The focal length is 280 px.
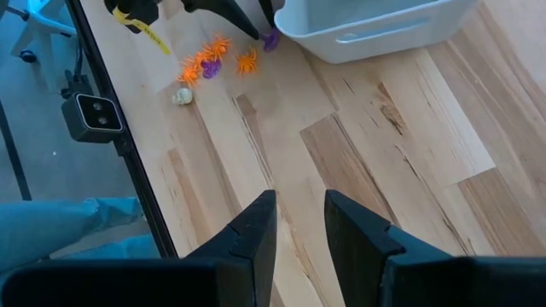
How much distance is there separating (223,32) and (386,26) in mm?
176

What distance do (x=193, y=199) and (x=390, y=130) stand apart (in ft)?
0.702

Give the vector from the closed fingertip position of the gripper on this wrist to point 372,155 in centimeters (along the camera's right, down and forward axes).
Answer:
(7.5, -1.7, 14.0)

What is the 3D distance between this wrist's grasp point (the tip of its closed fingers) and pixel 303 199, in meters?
0.161

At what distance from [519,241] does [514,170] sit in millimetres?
56

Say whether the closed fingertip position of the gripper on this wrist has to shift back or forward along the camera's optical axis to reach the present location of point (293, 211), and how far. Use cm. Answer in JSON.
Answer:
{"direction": "forward", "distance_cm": 16.1}

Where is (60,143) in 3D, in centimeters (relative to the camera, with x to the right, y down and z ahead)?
(-121.4, -5.7, 153.2)

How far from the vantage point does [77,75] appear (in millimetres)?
318

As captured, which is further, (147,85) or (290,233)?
(147,85)

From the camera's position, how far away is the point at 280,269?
27.3 cm

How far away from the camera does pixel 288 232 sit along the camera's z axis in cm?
27.1

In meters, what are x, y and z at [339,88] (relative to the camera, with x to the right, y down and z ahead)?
(0.058, -0.062, 0.260)

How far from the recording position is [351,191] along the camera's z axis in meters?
0.254

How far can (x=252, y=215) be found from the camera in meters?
0.080

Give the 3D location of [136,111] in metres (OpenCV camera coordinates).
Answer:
(-0.168, -0.051, 0.329)

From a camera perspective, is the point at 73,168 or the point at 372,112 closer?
the point at 372,112

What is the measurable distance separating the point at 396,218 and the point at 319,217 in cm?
6.8

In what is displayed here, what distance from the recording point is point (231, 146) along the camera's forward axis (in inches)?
11.45

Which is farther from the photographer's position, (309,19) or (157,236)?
(157,236)

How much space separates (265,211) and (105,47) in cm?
37.2

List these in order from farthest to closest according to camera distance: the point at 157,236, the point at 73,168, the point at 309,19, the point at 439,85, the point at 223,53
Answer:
the point at 73,168 > the point at 157,236 > the point at 223,53 > the point at 309,19 > the point at 439,85

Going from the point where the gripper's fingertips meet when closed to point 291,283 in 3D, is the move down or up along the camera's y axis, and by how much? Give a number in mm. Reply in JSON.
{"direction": "down", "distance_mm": 108}

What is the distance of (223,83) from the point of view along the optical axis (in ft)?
0.968

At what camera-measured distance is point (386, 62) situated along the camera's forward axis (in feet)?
0.812

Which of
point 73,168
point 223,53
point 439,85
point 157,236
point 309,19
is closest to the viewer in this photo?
point 439,85

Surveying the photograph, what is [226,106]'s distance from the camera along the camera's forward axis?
0.963 ft

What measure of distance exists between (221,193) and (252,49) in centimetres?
15.4
